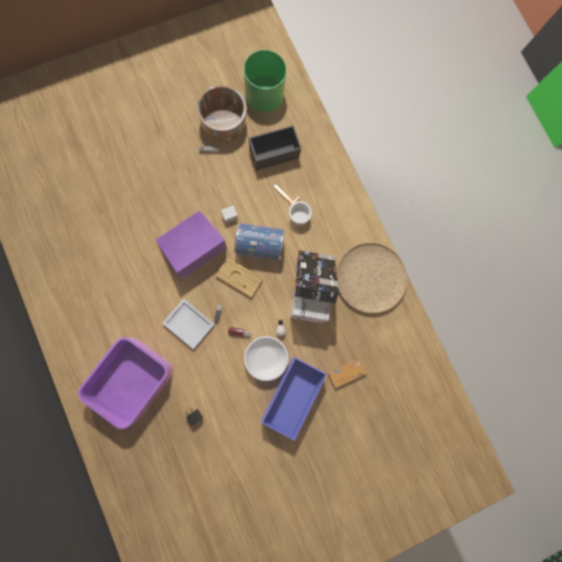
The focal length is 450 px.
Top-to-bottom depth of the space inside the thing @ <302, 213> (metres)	0.03 m
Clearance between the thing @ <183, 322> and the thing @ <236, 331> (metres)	0.03 m
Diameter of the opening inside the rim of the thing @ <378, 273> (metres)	0.17 m
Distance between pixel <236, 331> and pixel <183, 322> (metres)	0.13 m
